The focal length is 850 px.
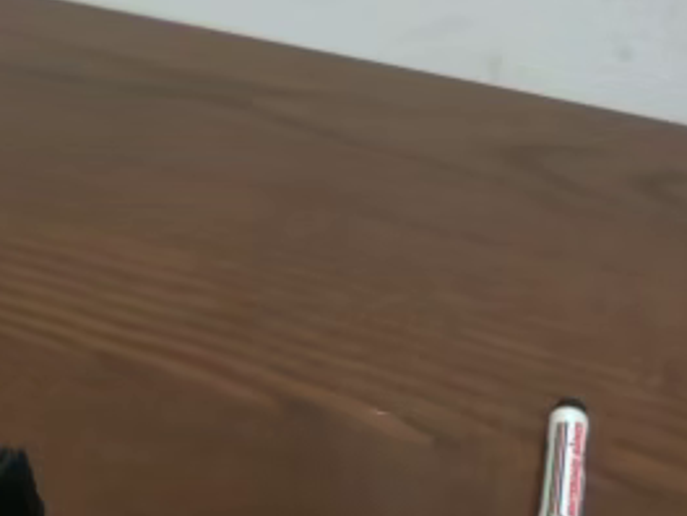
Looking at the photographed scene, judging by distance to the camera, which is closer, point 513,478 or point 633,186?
point 513,478

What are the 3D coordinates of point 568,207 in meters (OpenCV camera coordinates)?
(0.132, -0.030, 0.485)

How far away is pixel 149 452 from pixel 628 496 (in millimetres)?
178

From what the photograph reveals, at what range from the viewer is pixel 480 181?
0.505 meters

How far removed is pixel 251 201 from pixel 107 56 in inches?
9.12

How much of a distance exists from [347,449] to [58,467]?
103mm

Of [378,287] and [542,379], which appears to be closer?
[542,379]

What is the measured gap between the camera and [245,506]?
0.304 meters

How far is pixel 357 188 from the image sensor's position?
489mm

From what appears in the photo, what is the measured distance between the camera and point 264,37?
0.670 m

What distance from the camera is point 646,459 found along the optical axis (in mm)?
330

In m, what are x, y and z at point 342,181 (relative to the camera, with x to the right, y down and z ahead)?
(0.000, -0.045, 0.496)

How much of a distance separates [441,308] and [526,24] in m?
0.281

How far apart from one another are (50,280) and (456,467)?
20.7 centimetres

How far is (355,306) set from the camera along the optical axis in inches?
15.77

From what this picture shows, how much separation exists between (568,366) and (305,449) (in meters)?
0.125

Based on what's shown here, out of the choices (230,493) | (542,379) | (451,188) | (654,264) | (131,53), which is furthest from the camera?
(131,53)

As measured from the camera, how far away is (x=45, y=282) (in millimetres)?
402

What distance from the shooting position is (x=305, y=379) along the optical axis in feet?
1.171

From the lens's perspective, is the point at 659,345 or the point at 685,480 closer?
the point at 685,480

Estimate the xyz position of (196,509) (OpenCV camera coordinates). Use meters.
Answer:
(-0.049, 0.086, 0.302)

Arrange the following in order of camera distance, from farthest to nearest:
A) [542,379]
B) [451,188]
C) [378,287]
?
[451,188] → [378,287] → [542,379]

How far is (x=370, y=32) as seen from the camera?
63.6 cm
